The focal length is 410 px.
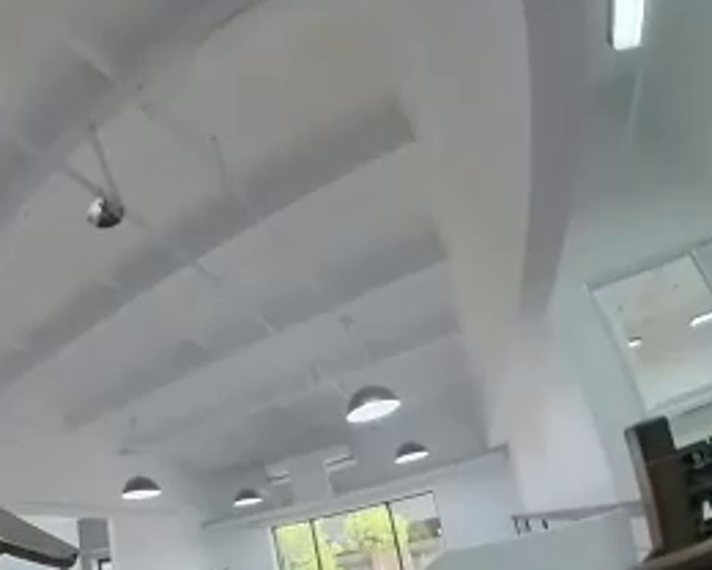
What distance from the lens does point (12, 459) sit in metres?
3.765

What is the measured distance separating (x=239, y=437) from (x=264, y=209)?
407.9 cm

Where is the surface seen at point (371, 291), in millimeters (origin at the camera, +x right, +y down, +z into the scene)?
(156, 69, 4602)

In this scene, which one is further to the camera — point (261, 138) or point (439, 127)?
point (261, 138)

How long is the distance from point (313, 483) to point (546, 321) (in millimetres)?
4280

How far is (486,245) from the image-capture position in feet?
9.261

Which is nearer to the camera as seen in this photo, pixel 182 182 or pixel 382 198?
pixel 182 182

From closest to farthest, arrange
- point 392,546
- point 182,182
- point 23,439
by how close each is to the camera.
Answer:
point 182,182
point 23,439
point 392,546

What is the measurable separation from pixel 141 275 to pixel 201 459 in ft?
12.957

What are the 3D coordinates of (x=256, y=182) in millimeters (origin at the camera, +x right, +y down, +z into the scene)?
(-724, -814, 3314)

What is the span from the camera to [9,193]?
2.296 meters

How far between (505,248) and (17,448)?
226.52 inches

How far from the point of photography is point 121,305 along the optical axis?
3433 mm

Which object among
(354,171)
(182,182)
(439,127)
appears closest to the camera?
(439,127)

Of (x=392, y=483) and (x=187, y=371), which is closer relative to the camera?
(x=187, y=371)

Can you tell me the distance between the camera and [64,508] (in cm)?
403.0

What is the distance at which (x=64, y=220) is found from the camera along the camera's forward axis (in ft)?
8.999

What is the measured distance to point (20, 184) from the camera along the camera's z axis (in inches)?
89.54

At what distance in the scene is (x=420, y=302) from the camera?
16.398 feet

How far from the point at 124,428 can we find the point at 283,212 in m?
3.952

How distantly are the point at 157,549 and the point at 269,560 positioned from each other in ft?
6.059

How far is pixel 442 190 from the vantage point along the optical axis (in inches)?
132.92

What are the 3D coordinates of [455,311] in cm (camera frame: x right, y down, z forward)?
(119.3, 27.9, 533.6)
